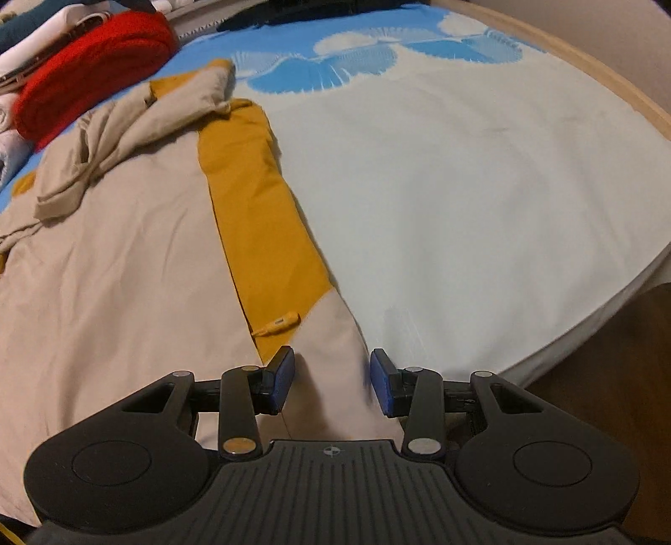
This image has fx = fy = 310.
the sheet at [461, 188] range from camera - 23.1 cm
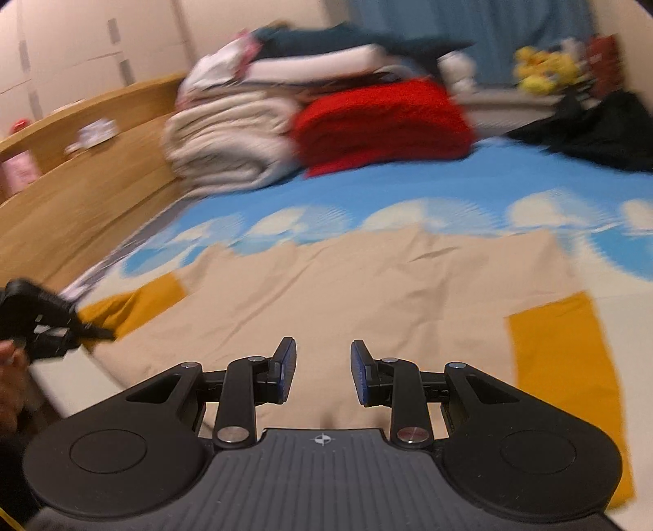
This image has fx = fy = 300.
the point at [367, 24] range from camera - 150.5 cm
